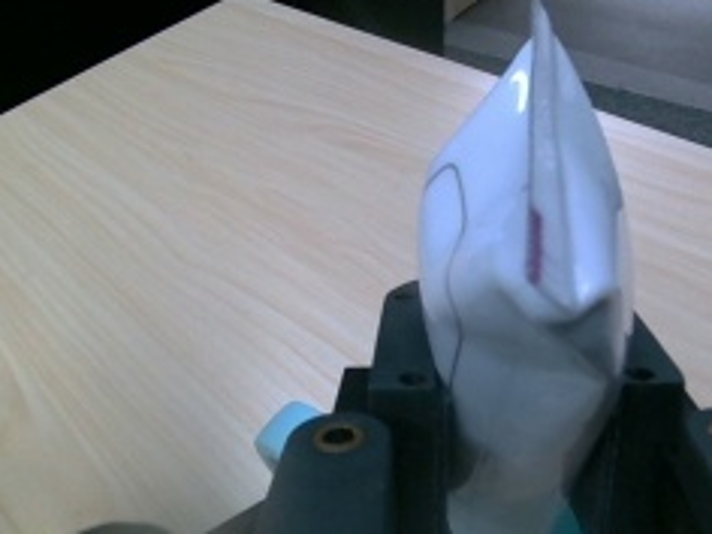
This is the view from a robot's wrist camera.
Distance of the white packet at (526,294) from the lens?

about 6.7 cm

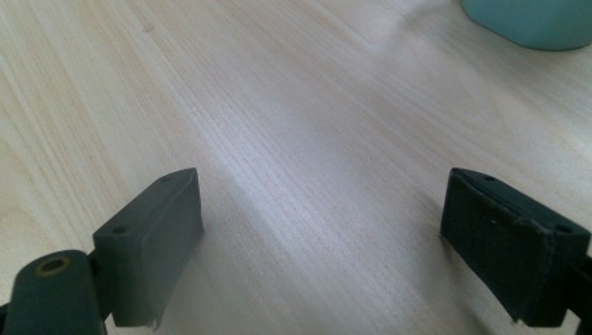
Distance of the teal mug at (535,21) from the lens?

about 13.3 cm

